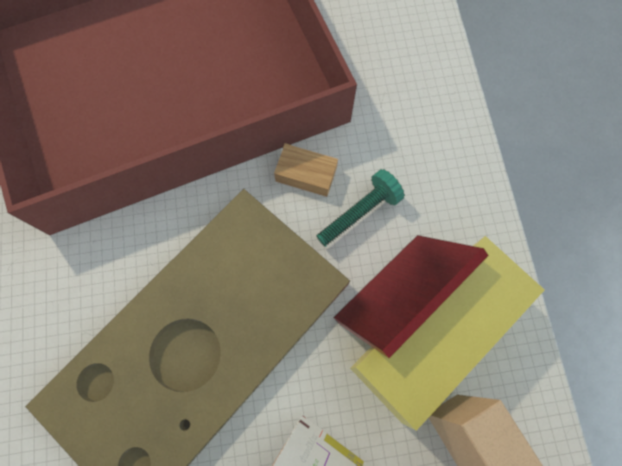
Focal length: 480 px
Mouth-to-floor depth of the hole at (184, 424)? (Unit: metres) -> 0.01
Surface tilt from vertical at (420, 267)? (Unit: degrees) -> 30
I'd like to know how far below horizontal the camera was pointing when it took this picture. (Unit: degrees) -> 74
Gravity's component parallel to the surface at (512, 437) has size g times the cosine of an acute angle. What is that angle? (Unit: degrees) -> 90
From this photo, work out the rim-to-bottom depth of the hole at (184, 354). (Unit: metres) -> 0.01
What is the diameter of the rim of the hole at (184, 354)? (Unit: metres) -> 0.05
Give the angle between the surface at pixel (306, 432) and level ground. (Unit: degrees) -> 62
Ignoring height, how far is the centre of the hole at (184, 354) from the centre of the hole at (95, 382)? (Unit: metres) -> 0.06
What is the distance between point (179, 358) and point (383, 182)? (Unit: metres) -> 0.19
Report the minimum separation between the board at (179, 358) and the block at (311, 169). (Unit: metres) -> 0.02
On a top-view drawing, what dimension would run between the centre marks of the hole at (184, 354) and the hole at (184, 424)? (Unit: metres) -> 0.04
